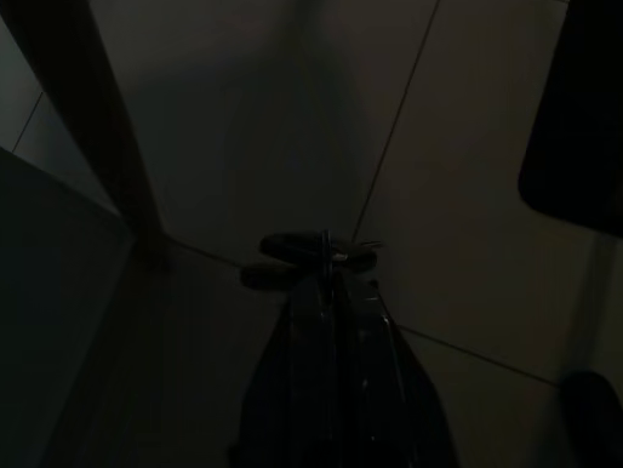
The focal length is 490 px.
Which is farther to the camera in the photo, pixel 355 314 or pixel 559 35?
pixel 559 35

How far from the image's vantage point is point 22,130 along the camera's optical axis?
786 mm

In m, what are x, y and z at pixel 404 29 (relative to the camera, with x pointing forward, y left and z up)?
(0.793, -0.152, 0.335)

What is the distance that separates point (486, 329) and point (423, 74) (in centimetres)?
40.1

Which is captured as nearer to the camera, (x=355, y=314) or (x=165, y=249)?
(x=355, y=314)

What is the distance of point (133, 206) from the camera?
49.8 centimetres

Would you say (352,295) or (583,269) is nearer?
(352,295)

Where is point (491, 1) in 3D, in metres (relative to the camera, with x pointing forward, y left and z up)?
(0.799, -0.297, 0.383)

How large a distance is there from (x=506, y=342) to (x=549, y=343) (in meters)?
0.058

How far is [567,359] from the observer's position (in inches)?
25.73

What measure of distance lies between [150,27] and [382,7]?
0.393 metres

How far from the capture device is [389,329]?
0.269ft

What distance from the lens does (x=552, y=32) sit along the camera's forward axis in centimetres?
78.0

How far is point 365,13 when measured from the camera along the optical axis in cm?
80.6

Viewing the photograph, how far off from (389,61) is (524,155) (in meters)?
0.255

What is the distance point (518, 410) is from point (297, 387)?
667 millimetres

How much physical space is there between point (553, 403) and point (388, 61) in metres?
0.553

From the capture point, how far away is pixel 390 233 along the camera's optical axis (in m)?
0.700

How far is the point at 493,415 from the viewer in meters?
0.642

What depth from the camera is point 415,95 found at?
76.1 cm

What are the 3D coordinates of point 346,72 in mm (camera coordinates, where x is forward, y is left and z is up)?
(781, -56, 261)
